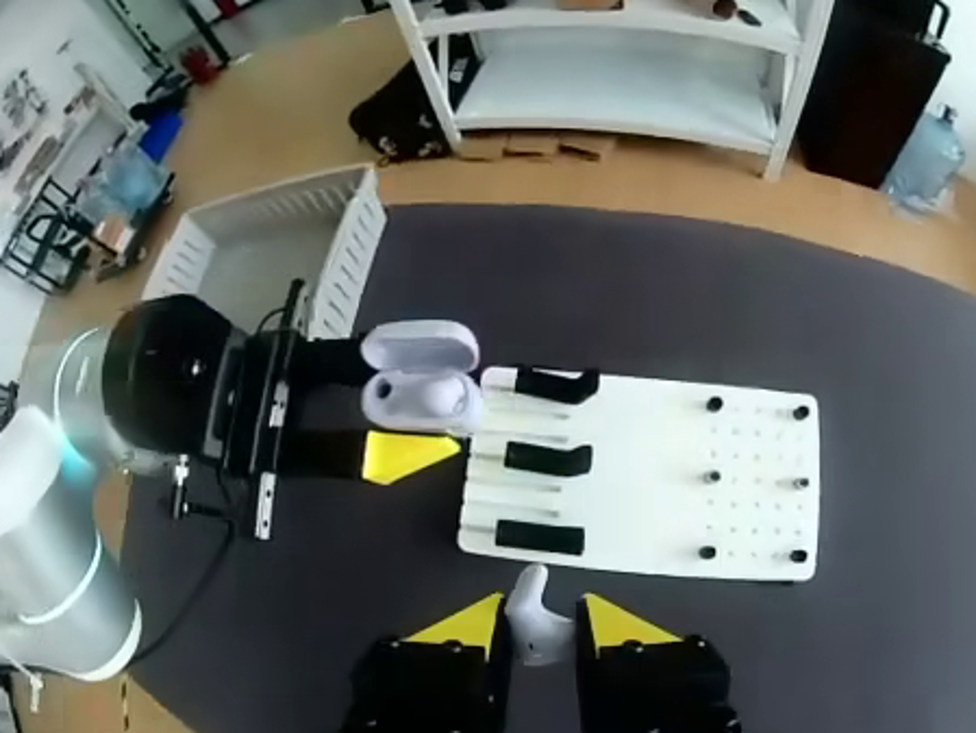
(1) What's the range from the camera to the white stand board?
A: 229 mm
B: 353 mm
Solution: B: 353 mm
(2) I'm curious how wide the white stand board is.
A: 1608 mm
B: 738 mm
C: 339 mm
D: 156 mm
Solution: D: 156 mm
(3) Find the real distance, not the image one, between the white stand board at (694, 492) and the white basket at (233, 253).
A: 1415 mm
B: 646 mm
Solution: B: 646 mm
